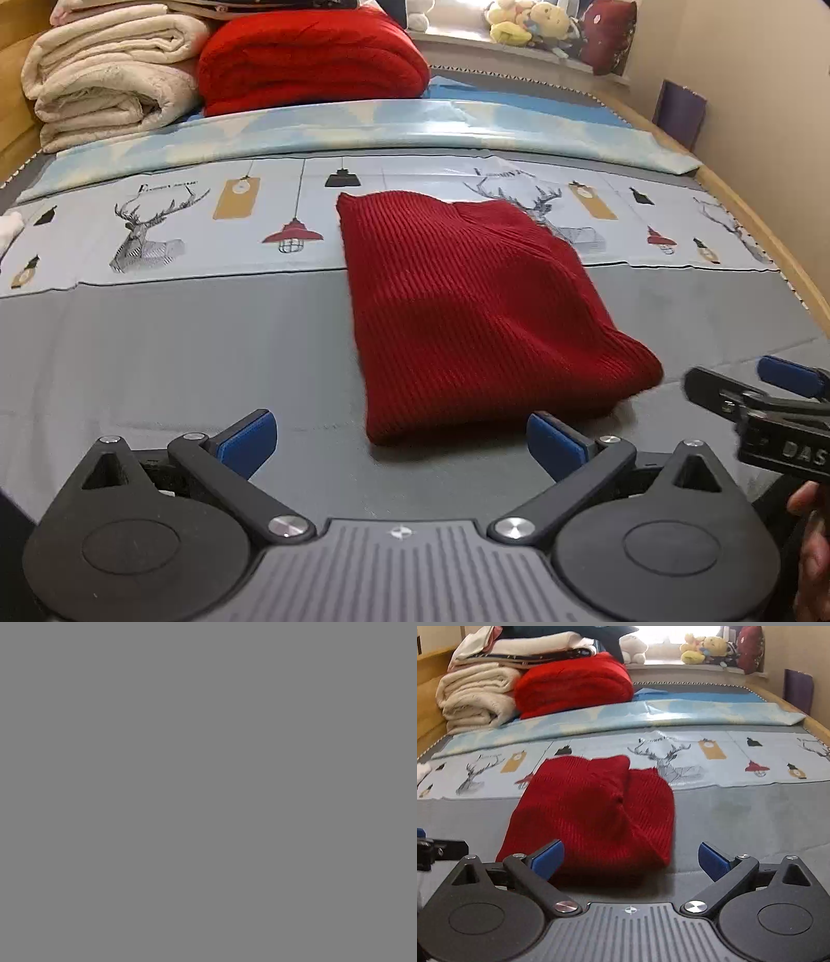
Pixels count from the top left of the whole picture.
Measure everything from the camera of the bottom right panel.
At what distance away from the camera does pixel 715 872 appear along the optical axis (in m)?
0.105

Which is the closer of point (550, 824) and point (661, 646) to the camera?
point (550, 824)

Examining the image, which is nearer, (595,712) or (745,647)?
(595,712)

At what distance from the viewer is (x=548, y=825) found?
298 millimetres

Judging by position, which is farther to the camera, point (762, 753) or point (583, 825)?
point (762, 753)

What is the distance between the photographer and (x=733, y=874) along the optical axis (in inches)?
2.91

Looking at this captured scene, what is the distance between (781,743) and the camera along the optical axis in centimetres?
60.2

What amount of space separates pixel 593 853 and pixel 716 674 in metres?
1.475

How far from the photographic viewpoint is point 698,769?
517 millimetres

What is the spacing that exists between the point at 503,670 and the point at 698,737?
99.2 cm

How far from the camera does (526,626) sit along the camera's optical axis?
871 mm

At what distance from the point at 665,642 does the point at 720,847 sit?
7.228 feet

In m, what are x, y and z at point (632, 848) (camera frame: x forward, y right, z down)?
(0.259, 0.011, 0.066)

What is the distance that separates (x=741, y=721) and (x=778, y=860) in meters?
0.632

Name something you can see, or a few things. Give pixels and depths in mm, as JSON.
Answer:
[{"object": "garment", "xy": [592, 811], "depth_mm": 319}]

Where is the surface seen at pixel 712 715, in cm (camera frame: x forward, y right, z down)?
(77.1, 34.4, -30.4)

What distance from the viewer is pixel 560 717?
36.29 inches

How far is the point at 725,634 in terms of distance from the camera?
1355 mm
